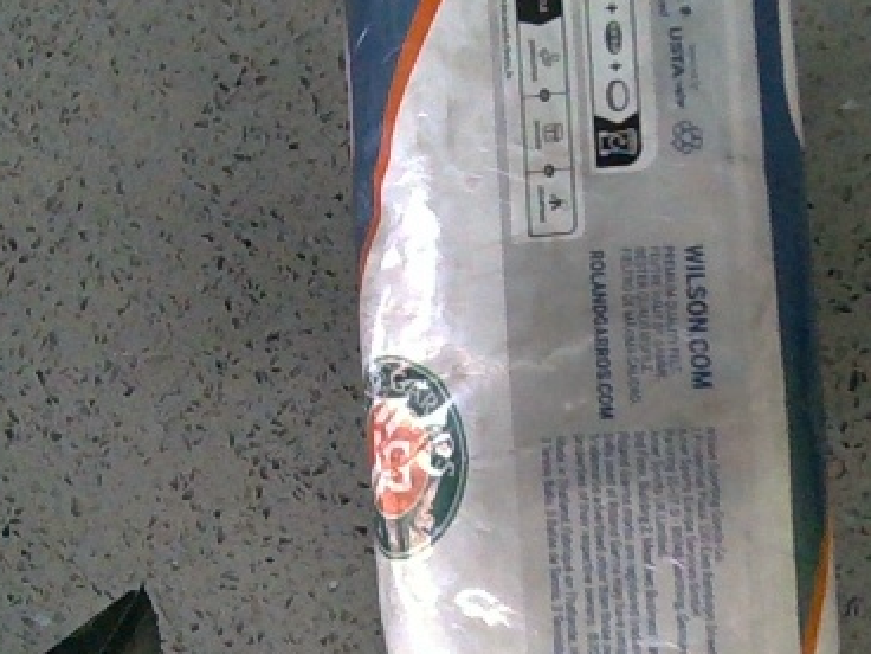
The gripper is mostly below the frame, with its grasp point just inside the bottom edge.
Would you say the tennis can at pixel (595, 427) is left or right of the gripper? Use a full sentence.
Relative to the gripper, the tennis can at pixel (595, 427) is on the right.

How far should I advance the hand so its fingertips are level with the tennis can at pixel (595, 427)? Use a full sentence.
Along the gripper's pointing direction, the tennis can at pixel (595, 427) lies ahead of the fingertips by 3.4 centimeters.

